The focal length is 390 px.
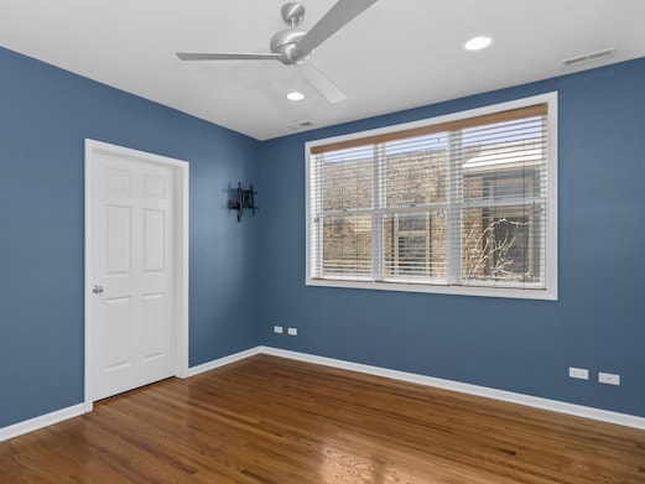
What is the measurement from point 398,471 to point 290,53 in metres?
2.50

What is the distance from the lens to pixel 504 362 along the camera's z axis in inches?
139

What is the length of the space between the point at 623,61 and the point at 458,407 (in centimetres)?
300

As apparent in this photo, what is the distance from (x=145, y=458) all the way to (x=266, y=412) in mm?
1005

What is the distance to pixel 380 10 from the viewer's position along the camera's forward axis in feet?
7.80

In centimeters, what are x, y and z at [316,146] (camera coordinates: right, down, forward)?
(-8, -113, 467)

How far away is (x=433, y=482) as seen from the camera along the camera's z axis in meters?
2.28

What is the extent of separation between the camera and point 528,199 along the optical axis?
11.4ft

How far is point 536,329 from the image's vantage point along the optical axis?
3.42 m

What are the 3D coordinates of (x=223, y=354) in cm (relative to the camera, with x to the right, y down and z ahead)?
(-116, 131, 447)

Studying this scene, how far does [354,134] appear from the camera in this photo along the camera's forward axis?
439 centimetres

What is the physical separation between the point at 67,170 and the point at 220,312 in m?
2.18

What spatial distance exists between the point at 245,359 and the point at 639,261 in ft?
12.7

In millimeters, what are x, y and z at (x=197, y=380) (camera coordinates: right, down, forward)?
(-1279, 1414, 3894)

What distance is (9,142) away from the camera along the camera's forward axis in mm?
2667

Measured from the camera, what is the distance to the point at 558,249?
10.9 feet

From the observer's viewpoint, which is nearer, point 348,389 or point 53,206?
point 53,206

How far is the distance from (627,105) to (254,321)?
165 inches

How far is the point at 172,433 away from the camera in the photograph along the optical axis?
275cm

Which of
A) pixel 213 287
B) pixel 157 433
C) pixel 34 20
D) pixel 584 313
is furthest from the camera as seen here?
pixel 213 287

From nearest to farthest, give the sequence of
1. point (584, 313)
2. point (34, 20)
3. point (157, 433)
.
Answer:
point (34, 20)
point (157, 433)
point (584, 313)

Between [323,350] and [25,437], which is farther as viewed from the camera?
[323,350]

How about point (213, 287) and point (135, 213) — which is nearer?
point (135, 213)
